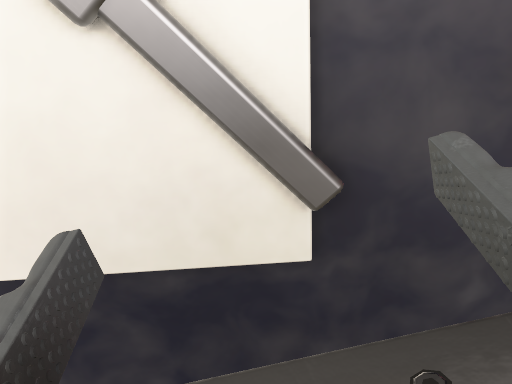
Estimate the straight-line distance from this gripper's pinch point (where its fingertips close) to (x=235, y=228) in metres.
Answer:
0.106

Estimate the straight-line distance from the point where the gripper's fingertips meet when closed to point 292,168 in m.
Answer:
0.084

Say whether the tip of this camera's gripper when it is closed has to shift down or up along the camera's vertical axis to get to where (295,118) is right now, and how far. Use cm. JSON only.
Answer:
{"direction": "up", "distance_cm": 4.1}

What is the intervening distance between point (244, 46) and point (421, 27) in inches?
3.25

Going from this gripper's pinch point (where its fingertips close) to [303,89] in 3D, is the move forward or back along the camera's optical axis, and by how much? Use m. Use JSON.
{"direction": "forward", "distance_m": 0.071}

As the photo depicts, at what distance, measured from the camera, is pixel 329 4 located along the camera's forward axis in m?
0.216

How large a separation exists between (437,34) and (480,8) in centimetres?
2.1

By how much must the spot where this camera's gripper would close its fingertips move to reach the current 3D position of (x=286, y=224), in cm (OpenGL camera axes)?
(1.6, -1.1, -10.4)

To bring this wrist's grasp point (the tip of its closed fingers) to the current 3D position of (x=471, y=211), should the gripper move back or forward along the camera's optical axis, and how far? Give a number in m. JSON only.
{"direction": "back", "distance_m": 0.034}

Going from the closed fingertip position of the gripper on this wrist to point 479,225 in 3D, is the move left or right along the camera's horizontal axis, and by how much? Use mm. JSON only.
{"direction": "right", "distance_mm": 54}

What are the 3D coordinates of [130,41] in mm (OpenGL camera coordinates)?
(-54, 64, -205)

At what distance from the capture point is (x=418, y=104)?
0.780 feet

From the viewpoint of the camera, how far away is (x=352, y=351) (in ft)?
0.207

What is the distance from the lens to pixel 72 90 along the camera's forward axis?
22.1 centimetres

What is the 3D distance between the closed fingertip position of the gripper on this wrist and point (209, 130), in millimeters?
90

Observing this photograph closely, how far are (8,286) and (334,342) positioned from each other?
0.663 feet

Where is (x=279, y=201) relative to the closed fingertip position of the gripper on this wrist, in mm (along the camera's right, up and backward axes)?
(12, 1, -98)

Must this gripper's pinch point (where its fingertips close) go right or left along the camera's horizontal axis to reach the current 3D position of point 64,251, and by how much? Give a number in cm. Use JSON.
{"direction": "left", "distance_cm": 5.6}

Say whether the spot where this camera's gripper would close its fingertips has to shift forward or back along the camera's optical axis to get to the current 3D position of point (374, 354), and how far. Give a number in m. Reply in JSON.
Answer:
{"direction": "back", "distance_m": 0.091}

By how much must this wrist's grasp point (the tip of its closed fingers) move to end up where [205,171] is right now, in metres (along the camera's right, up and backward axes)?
(-0.025, 0.016, -0.089)
